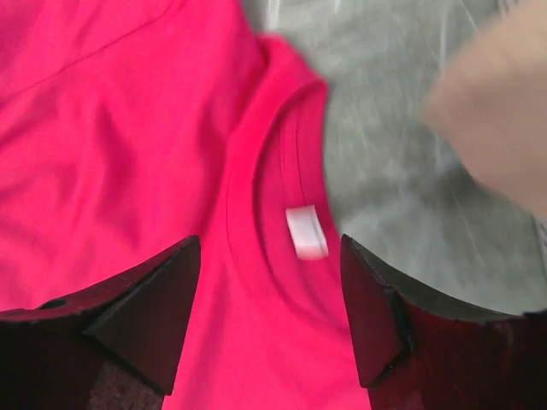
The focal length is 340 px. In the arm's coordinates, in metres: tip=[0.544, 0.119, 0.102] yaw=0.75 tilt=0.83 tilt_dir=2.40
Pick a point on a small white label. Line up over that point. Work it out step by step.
Small white label: at (307, 233)
Going straight down, the gripper lands at: (283, 225)
Offset right in the image ≈ 0.016 m
Offset up in the image ≈ -0.005 m
Image right, in the arm's axes = (cos(yaw), sin(yaw)) = (cos(0.75), sin(0.75)) = (0.732, 0.682)
Image up, in the arm's axes = (-sin(yaw), cos(yaw)) = (-0.682, 0.732)
Move = offset right × image right + offset up × image up = 0.016 × (0.732, 0.682) + (-0.005) × (-0.682, 0.732) = (0.015, 0.007) m
Target = tip + move = (0.544, 0.119) + (0.015, 0.007) = (0.559, 0.126) m
Length of the move = √(0.015² + 0.007²) = 0.017 m
Already lined up (within 0.02 m)? 0.017 < 0.02, so yes
